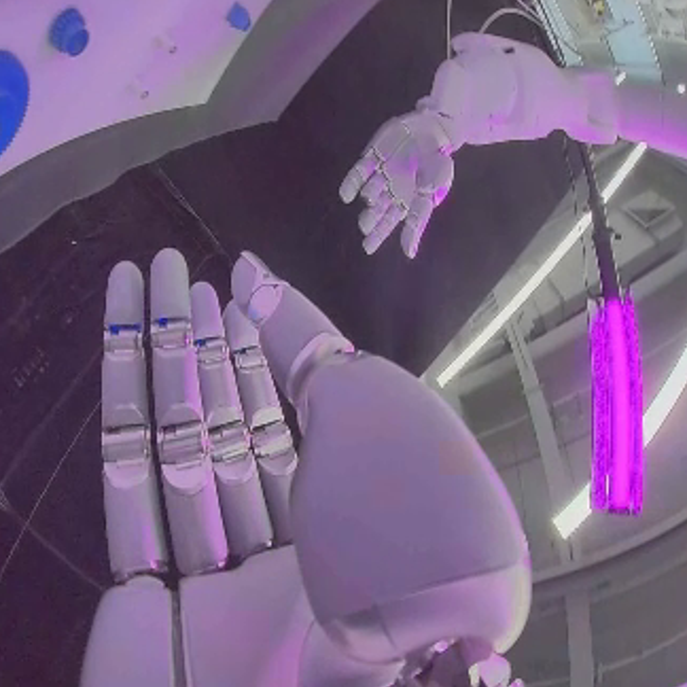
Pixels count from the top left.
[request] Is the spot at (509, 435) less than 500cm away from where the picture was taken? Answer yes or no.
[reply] yes
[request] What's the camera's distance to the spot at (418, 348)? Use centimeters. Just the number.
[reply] 133.7
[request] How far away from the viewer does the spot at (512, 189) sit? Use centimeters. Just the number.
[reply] 117.3
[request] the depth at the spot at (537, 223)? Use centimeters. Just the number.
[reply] 124.5
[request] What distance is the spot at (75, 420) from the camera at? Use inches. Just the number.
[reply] 18.2
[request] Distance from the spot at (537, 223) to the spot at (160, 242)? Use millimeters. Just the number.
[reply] 1629
